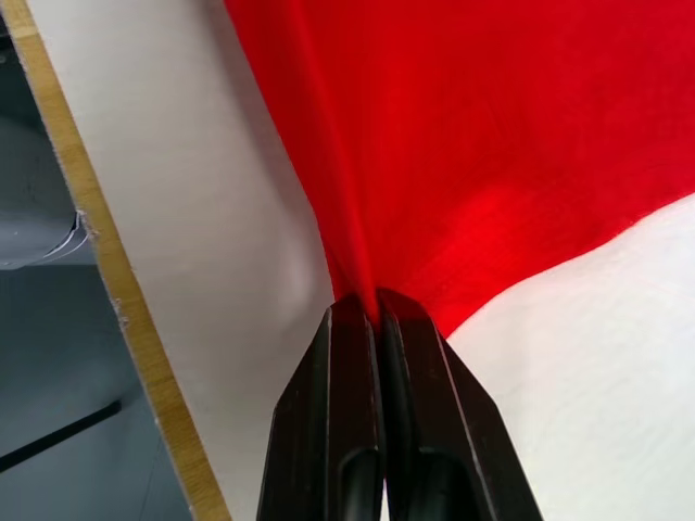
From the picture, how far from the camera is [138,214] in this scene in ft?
0.317

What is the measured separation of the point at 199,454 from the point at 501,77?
0.119 metres

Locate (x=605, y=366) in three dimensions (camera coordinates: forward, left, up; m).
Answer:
(0.124, -0.076, -0.032)

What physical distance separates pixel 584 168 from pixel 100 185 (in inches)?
4.93

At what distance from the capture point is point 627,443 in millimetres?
124

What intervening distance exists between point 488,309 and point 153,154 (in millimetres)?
95

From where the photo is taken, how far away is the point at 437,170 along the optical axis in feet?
0.346

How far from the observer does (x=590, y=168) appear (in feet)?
0.390

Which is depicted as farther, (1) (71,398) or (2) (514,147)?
(1) (71,398)

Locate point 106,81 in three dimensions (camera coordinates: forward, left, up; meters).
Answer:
(0.099, 0.057, 0.041)

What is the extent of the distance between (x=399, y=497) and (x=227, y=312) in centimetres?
5.4

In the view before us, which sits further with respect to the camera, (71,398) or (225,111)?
(71,398)

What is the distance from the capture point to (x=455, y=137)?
108mm

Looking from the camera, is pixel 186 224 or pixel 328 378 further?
pixel 186 224

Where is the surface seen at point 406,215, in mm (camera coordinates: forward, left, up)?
(102, -14, 10)

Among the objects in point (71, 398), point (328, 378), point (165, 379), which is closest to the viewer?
point (328, 378)

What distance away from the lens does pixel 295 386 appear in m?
0.065

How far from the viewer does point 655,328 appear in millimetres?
127

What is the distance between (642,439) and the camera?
0.125 metres

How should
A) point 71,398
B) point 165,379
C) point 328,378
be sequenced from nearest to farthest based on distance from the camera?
point 328,378, point 165,379, point 71,398

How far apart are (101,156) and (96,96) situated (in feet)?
0.049

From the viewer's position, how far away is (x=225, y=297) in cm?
9.8

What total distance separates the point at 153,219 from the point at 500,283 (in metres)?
0.088
